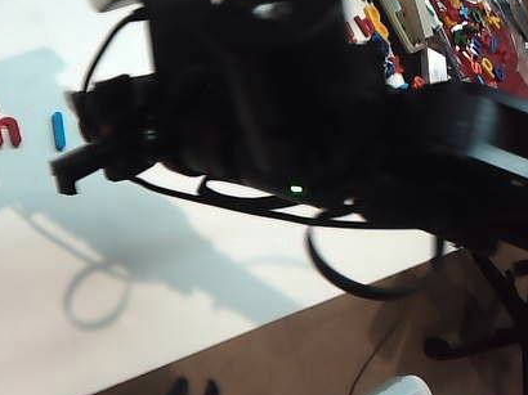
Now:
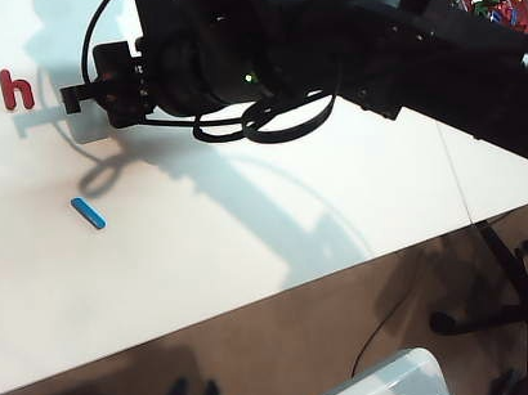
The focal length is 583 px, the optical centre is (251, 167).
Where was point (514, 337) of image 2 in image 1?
[508, 360]
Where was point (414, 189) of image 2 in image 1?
hidden
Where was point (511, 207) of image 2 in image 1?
hidden
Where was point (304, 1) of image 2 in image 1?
moved
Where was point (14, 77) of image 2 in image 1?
[2, 115]
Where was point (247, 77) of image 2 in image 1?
moved
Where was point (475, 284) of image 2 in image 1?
[468, 307]
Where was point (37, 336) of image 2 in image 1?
[24, 374]
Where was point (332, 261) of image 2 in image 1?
[321, 289]
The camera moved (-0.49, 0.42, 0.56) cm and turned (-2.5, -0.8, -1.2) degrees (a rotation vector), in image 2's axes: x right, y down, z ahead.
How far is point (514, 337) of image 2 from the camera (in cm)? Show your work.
In image 1: (508, 360)
Lens distortion: small
Without the rotation = (508, 360) rotated by (2.5, 0.8, 1.2) degrees = (510, 339)
Shift in x = 510 - 514 = -4 px, too small to triangulate
Estimated depth: about 190.1 cm
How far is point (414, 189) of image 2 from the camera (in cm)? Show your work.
In image 1: hidden, so can't triangulate
Estimated depth: about 69.3 cm
